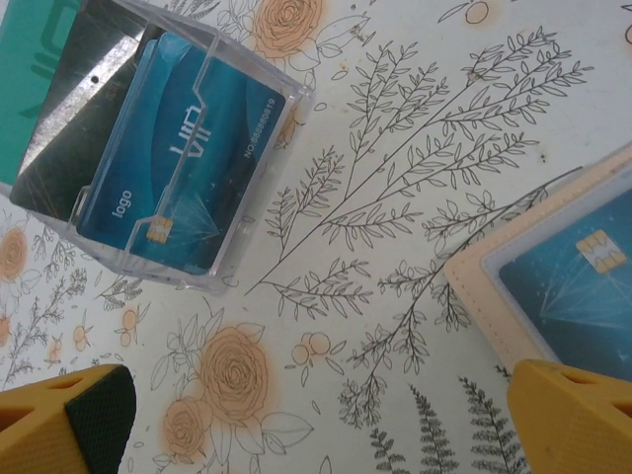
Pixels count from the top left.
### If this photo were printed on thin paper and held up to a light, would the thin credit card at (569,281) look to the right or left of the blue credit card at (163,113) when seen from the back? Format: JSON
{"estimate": "left"}

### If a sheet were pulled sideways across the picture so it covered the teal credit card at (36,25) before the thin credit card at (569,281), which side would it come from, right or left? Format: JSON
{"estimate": "left"}

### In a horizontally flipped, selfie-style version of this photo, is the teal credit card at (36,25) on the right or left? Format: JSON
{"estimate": "right"}

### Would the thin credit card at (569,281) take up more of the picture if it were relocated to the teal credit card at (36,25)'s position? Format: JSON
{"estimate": "no"}

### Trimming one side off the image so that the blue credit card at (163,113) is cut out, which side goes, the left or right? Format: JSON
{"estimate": "left"}

